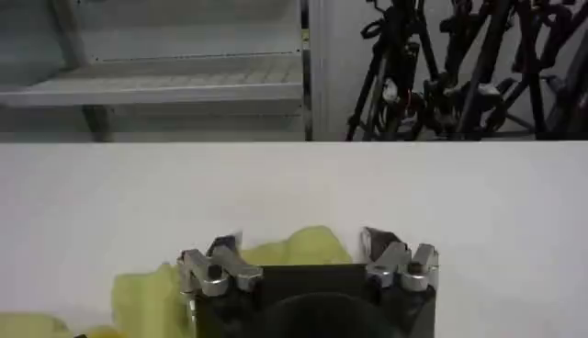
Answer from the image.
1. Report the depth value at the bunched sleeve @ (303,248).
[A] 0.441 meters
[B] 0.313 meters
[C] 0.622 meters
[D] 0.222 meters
[D] 0.222 meters
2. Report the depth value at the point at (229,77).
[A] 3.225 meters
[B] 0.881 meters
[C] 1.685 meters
[B] 0.881 meters
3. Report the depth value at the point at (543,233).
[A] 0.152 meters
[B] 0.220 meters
[B] 0.220 meters
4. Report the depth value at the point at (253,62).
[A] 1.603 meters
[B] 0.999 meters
[B] 0.999 meters
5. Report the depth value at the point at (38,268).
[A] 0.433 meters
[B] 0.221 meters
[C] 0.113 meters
[B] 0.221 meters
